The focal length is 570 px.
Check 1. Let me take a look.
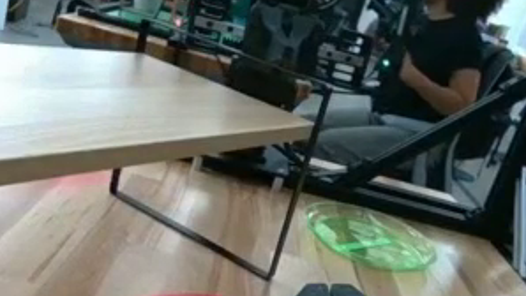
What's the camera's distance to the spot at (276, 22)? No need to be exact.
56 centimetres
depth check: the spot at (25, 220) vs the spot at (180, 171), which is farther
The spot at (180, 171)
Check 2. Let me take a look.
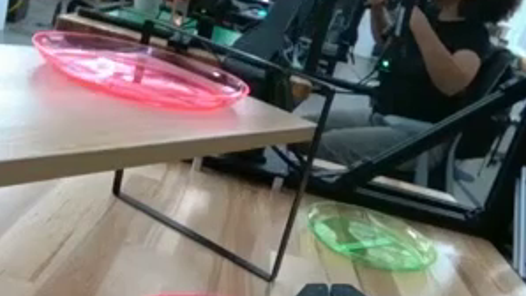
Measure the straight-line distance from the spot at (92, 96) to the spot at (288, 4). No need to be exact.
44 centimetres
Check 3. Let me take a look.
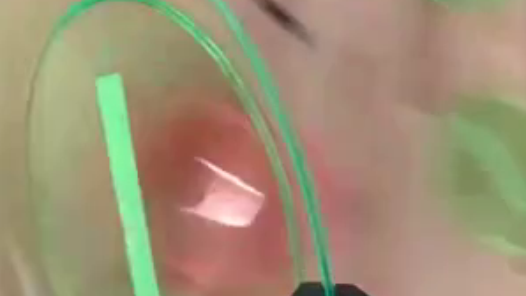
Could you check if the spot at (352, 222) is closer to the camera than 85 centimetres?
Yes
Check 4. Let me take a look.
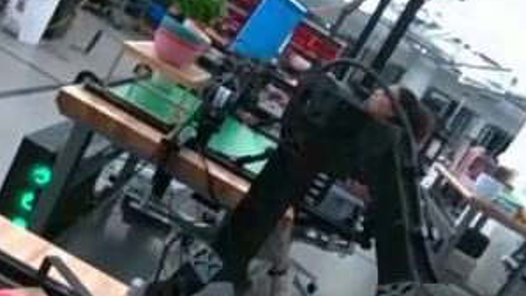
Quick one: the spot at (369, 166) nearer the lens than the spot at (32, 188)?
Yes
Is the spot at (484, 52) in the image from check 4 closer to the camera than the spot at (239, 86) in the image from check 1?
No
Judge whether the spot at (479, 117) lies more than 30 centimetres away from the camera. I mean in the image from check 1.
Yes
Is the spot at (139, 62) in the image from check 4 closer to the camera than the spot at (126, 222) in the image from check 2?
No
